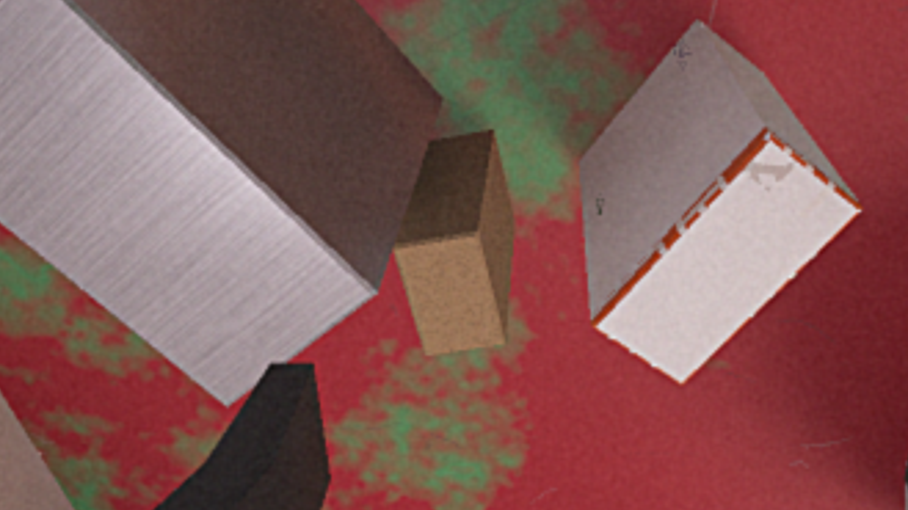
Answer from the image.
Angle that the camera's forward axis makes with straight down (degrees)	28 deg
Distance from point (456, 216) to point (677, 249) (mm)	57mm
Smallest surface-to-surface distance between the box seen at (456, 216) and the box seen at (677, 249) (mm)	22mm
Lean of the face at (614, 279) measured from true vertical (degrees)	1 deg
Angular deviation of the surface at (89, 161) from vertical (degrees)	90 deg
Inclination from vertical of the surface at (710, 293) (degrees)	90 deg
